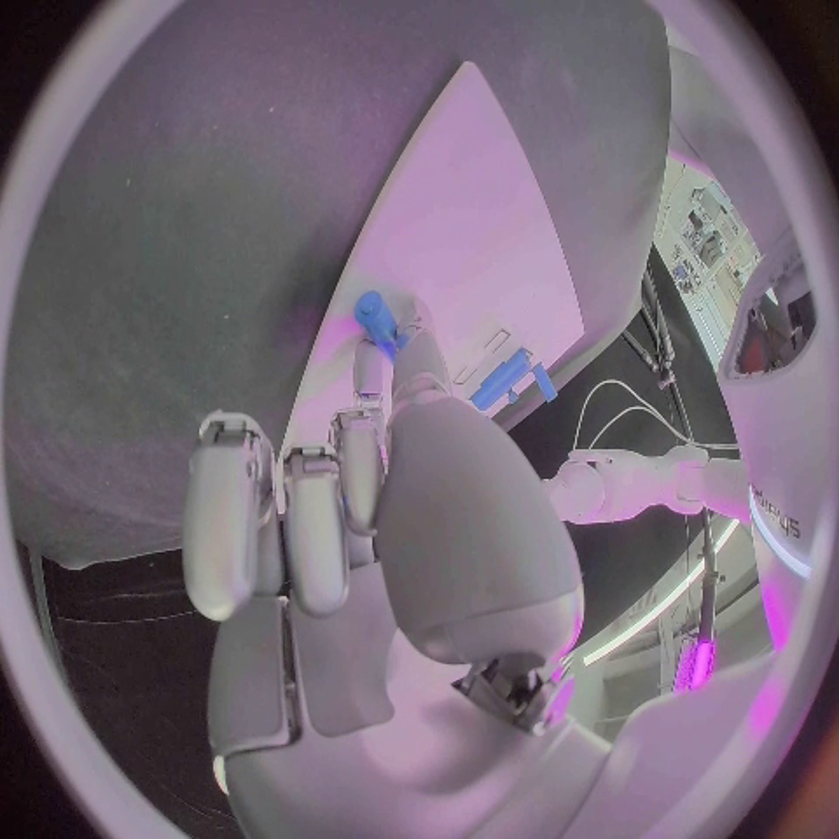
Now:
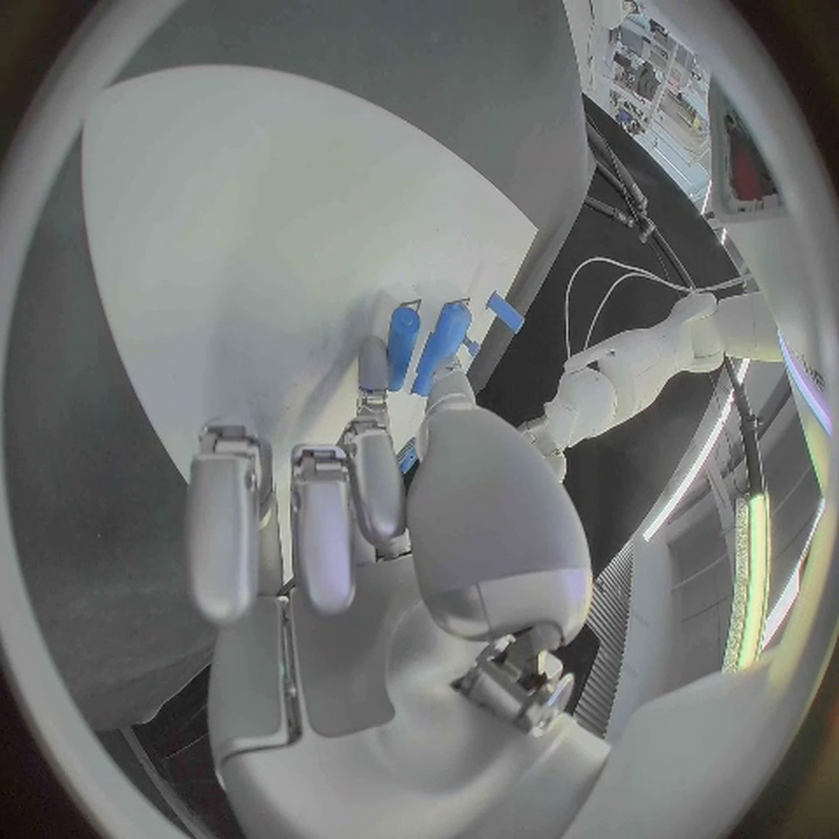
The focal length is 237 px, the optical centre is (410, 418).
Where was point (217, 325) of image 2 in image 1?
[436, 255]
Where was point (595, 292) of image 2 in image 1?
[608, 411]
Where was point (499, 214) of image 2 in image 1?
[568, 307]
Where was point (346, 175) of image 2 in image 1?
[524, 235]
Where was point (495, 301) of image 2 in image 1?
[538, 369]
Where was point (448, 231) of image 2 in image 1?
[541, 300]
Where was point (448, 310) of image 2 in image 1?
[522, 351]
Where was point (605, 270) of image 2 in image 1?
[622, 395]
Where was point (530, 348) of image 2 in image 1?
[538, 433]
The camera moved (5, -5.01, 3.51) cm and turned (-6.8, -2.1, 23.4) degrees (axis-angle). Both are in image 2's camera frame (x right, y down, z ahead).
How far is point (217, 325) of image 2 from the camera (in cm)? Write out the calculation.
In image 1: (436, 255)
Lens distortion: too large to triangulate
Depth by eye: about 6.0 cm
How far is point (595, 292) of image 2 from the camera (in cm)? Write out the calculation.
In image 1: (608, 411)
Lens distortion: too large to triangulate
Depth by eye: about 52.9 cm
